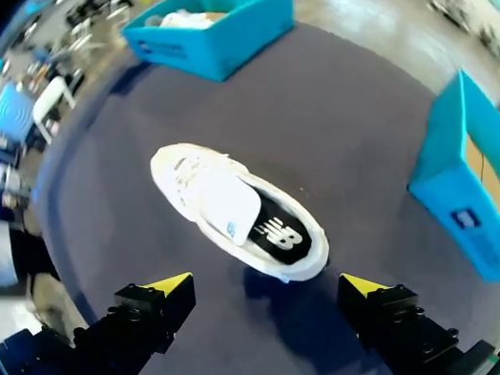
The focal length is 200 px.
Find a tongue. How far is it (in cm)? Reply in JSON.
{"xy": [229, 203], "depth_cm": 20.5}
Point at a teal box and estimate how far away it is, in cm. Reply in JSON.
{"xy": [165, 48], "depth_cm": 30.2}
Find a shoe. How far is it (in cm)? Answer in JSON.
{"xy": [248, 217], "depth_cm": 19.8}
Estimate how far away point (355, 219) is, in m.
0.29
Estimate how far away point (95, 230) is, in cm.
31.0
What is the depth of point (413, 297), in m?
0.06
